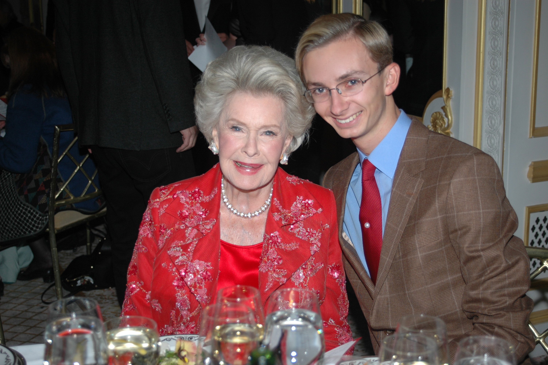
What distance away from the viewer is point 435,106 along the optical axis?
2.70 m

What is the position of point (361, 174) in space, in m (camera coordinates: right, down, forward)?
(0.32, -0.03, 1.69)

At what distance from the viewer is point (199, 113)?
174cm

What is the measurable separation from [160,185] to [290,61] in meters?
1.11

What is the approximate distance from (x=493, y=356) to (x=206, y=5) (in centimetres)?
340

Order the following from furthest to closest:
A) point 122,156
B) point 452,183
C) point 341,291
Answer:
point 122,156
point 341,291
point 452,183

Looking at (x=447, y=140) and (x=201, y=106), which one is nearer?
(x=447, y=140)

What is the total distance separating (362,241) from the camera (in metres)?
1.61

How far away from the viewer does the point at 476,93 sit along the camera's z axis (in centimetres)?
245

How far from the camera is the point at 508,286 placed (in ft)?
4.16

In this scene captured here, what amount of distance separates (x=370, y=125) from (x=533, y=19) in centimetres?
154

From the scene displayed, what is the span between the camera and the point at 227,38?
3646 mm

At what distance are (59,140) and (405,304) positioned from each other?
7.97ft

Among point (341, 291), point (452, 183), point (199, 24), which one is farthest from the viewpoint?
point (199, 24)

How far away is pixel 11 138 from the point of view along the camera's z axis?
2838 millimetres

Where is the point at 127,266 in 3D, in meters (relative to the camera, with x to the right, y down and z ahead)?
(-0.87, 0.50, 2.72)

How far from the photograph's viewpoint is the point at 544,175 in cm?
259

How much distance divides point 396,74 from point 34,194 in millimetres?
2365

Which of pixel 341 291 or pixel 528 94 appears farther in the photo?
pixel 528 94

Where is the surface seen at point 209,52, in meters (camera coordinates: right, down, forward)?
(-0.41, -0.81, 2.85)

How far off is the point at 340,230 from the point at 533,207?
1564 mm

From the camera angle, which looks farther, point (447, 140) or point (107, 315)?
point (107, 315)

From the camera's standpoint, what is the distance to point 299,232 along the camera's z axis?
163cm
